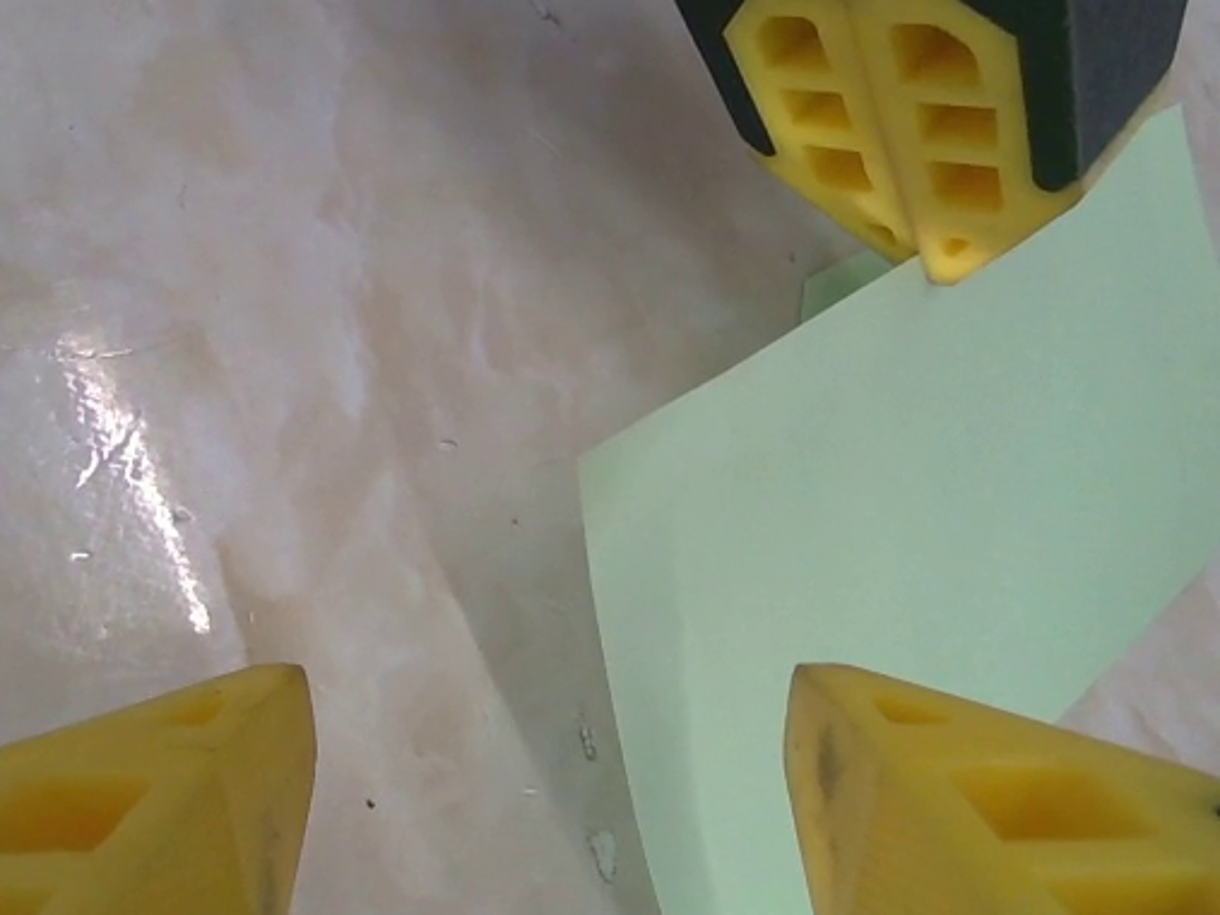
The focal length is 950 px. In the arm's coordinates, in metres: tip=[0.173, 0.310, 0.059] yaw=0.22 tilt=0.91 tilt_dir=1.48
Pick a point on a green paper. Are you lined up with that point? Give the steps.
Green paper: pixel (956, 490)
Where the gripper would land if lowered straight down: (421, 725)
Gap right in the image ≈ 0.093 m
Gap up in the image ≈ 0.040 m
Image right, in the arm's axes = (cos(yaw), sin(yaw)) = (cos(0.22), sin(0.22)) = (0.976, 0.218)
Image up, in the arm's axes = (-sin(yaw), cos(yaw)) = (-0.218, 0.976)
Move = gap right · image right + gap up · image up = 0.093 · (0.976, 0.218) + 0.040 · (-0.218, 0.976) = (0.082, 0.059) m
Goal = tip + move = (0.173, 0.310) + (0.082, 0.059) = (0.255, 0.369) m
Distance to move = √(0.082² + 0.059²) = 0.101 m
Lined up (within 0.02 m)? 0.101 ≥ 0.02, so no
